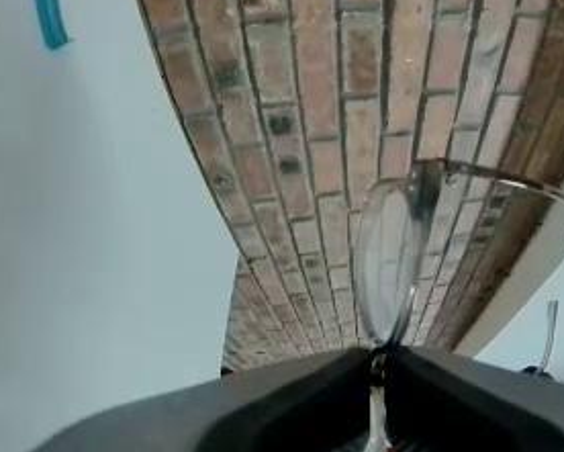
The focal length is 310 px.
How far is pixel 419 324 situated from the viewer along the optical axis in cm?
106.1

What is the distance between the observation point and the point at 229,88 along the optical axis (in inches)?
16.17

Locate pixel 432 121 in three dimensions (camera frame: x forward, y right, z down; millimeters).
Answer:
(414, 224, -162)

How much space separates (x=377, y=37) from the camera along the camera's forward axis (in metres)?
0.332

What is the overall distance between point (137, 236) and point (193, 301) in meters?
0.163

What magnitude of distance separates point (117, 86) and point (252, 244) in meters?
0.424

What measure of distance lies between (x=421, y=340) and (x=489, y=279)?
0.545 m

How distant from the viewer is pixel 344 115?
1.397ft

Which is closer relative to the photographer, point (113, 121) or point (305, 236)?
point (113, 121)

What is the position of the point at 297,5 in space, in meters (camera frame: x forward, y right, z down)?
(0.316, 0.003, -0.257)

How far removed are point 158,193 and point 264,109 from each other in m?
0.183

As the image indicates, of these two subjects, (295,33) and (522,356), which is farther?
(522,356)

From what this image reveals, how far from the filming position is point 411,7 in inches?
11.60

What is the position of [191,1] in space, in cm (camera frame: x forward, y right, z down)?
(32.4, -12.3, -25.8)

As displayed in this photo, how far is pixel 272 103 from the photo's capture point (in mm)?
421

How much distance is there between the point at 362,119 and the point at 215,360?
0.478 metres

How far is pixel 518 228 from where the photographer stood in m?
0.600

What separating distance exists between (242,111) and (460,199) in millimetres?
443

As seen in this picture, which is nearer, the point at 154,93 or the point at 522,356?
the point at 154,93

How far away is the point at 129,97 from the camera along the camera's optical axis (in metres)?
0.347

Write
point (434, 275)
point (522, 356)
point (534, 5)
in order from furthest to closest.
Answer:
point (522, 356) → point (434, 275) → point (534, 5)

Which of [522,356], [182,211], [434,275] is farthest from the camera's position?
[522,356]

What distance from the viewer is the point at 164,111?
417 millimetres
